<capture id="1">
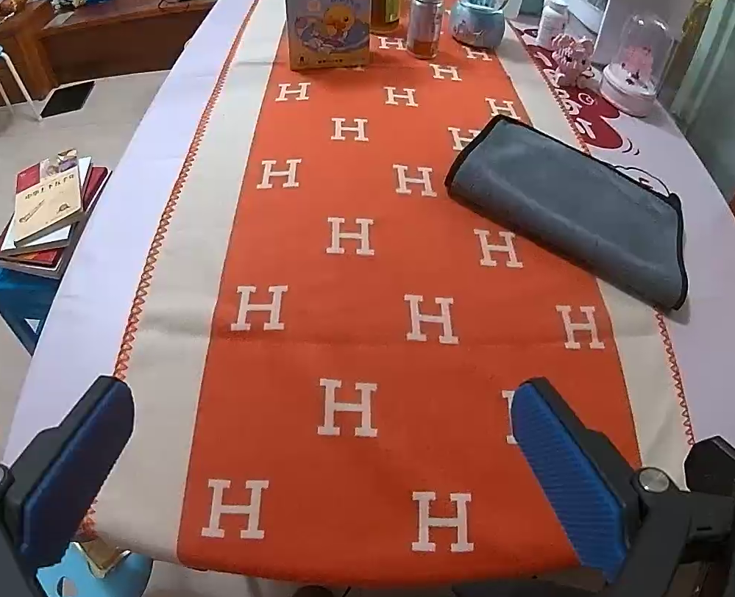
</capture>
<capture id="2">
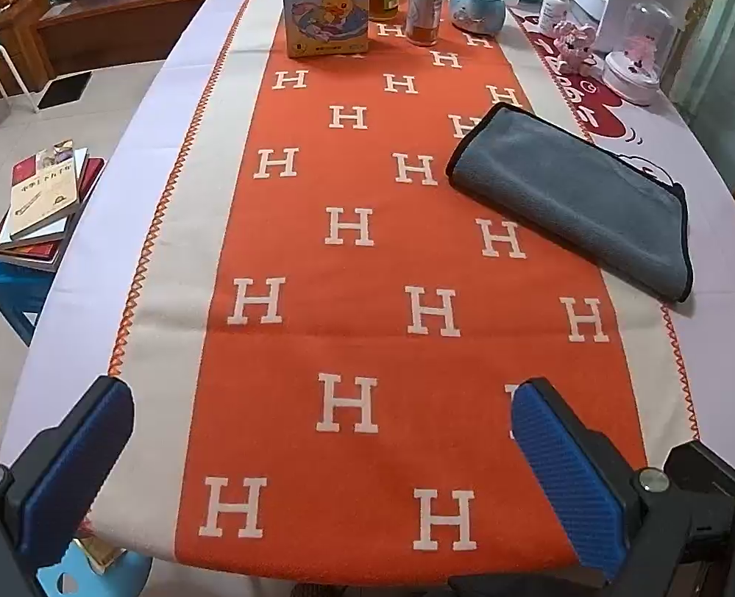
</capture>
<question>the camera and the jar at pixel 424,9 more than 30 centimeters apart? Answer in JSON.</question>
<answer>{"estimate": true}</answer>
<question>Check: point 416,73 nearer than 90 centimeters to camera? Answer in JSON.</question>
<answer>{"estimate": true}</answer>
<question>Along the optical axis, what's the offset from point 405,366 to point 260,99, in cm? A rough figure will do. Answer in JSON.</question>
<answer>{"estimate_cm": 17}</answer>
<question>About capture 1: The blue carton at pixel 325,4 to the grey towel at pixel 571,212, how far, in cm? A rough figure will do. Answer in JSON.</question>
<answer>{"estimate_cm": 42}</answer>
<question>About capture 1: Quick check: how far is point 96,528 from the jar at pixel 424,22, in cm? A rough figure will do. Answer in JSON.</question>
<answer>{"estimate_cm": 74}</answer>
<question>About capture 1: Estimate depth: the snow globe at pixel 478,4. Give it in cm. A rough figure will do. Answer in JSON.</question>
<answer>{"estimate_cm": 64}</answer>
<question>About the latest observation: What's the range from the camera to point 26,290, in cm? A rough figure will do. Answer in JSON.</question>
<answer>{"estimate_cm": 68}</answer>
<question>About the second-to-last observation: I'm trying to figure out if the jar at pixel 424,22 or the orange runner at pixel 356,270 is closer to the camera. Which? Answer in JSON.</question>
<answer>{"estimate": "orange runner"}</answer>
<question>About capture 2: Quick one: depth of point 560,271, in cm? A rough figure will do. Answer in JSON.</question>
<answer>{"estimate_cm": 42}</answer>
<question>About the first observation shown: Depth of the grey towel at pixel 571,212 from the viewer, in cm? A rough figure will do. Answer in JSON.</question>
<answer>{"estimate_cm": 46}</answer>
